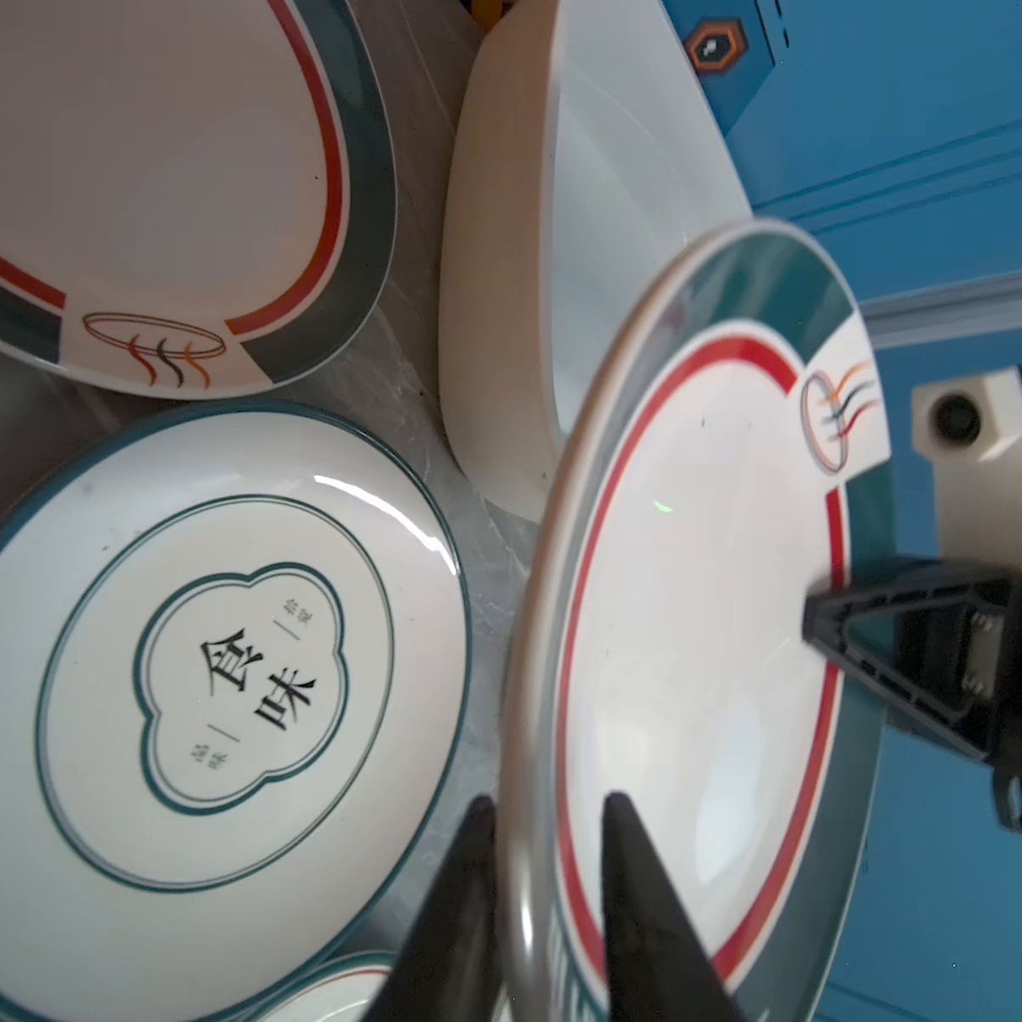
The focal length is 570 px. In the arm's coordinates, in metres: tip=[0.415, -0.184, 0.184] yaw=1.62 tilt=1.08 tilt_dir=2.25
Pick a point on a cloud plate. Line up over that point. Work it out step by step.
Cloud plate: at (177, 662)
Spot straight below the gripper: (103, 697)
Error right in the image ≈ 0.021 m
Error up in the image ≈ 0.008 m
Image right, in the arm's axes = (cos(yaw), sin(yaw)) = (cos(1.62), sin(1.62)) = (-0.049, 0.999)
Image up, in the arm's axes = (-sin(yaw), cos(yaw)) = (-0.999, -0.049)
Move = error right × image right + error up × image up = 0.021 × (-0.049, 0.999) + 0.008 × (-0.999, -0.049) = (-0.009, 0.021) m
New position = tip + move = (0.415, -0.184) + (-0.009, 0.021) = (0.406, -0.163) m
Distance to move = √((-0.009)² + 0.021²) = 0.023 m
Lined up before the move (within 0.02 m)? 0.023 ≥ 0.02, so no
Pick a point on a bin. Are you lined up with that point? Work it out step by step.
Bin: at (505, 266)
Spot straight below the gripper: (103, 697)
Error right in the image ≈ 0.117 m
Error up in the image ≈ 0.164 m
Image right, in the arm's axes = (cos(yaw), sin(yaw)) = (cos(1.62), sin(1.62)) = (-0.049, 0.999)
Image up, in the arm's axes = (-sin(yaw), cos(yaw)) = (-0.999, -0.049)
Move = error right × image right + error up × image up = 0.117 × (-0.049, 0.999) + 0.164 × (-0.999, -0.049) = (-0.170, 0.109) m
New position = tip + move = (0.415, -0.184) + (-0.170, 0.109) = (0.245, -0.075) m
Distance to move = √((-0.170)² + 0.109²) = 0.202 m
Lined up (within 0.02 m)? 0.202 ≥ 0.02, so no
